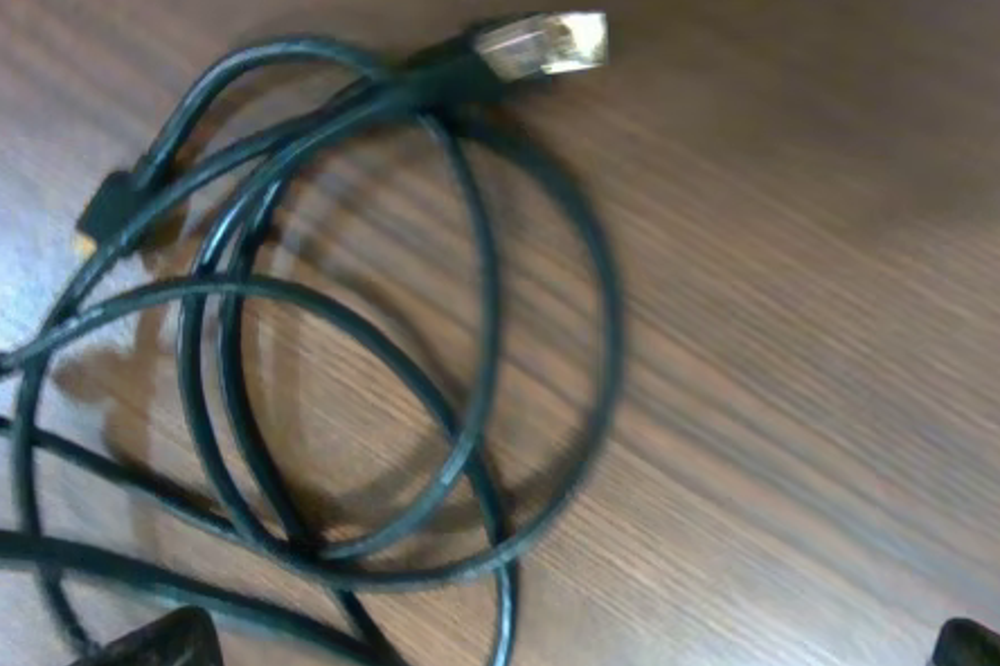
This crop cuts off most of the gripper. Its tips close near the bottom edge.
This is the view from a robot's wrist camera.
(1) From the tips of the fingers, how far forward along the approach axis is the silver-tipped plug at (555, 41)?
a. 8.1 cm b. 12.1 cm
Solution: b.
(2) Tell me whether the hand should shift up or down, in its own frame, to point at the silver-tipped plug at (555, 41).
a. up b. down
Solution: a.
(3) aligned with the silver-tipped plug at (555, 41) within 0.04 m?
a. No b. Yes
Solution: a.
